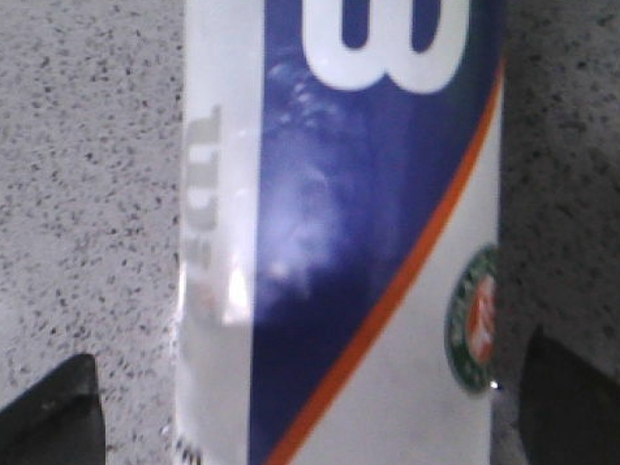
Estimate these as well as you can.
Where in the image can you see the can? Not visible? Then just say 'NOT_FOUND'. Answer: <343, 233>
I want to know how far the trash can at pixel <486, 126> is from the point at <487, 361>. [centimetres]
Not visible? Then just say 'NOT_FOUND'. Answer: NOT_FOUND
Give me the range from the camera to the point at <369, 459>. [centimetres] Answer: About 12.2 cm.
